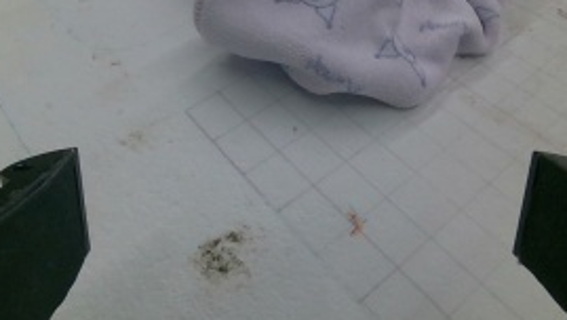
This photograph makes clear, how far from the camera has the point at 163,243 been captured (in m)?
0.18

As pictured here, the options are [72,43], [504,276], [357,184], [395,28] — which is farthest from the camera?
[72,43]

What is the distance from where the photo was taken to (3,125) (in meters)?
0.21

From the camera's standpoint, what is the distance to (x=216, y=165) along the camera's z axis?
20.4 cm

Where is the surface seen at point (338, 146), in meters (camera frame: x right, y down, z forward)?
(0.025, -0.006, 0.212)

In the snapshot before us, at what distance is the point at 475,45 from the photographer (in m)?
0.24

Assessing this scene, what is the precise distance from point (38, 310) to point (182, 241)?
4.25 inches

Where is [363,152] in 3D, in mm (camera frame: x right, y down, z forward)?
(36, -3, 210)

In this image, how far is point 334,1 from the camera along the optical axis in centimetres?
21.1

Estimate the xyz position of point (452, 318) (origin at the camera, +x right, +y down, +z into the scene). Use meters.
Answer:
(0.060, 0.057, 0.168)

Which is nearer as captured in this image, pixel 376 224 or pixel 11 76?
pixel 376 224

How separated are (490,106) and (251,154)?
0.390ft

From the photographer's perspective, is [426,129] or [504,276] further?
[426,129]

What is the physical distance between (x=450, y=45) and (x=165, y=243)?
16.5 centimetres

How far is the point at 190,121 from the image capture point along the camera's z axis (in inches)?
8.59

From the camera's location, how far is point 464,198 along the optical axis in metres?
0.20

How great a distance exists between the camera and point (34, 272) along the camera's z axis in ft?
0.24

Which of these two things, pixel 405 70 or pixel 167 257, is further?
pixel 405 70

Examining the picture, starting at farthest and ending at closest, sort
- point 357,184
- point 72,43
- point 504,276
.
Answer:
point 72,43
point 357,184
point 504,276

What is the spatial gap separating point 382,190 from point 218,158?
0.240 feet

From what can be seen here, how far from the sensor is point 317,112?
22.3 centimetres

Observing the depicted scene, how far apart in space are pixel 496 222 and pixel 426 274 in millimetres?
39

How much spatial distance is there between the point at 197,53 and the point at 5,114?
10.2 cm
